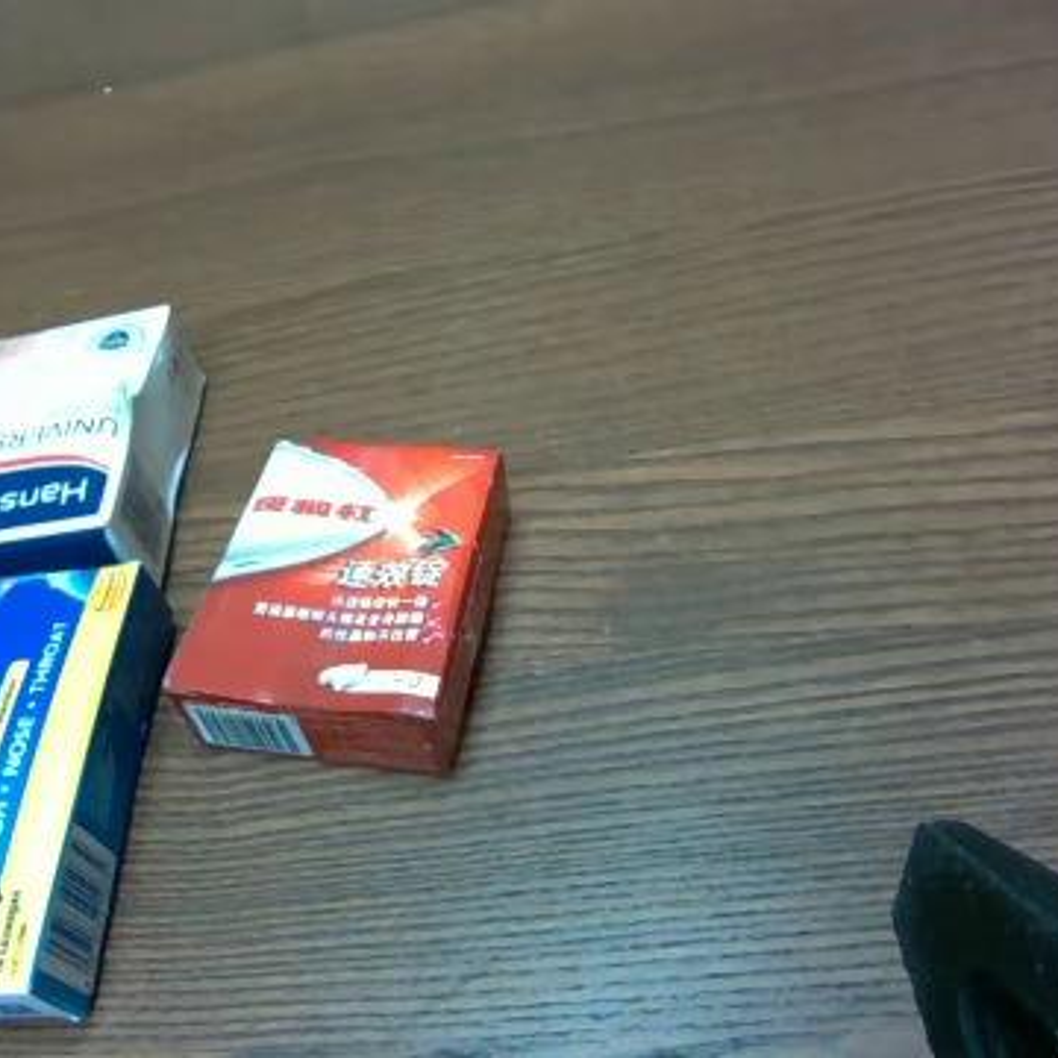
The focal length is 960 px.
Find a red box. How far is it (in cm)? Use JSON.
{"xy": [345, 601], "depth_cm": 24.4}
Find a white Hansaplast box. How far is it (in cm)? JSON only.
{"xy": [45, 442], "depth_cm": 29.2}
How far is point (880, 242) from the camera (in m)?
0.343
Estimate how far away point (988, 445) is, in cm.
27.4
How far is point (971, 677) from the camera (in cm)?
23.0
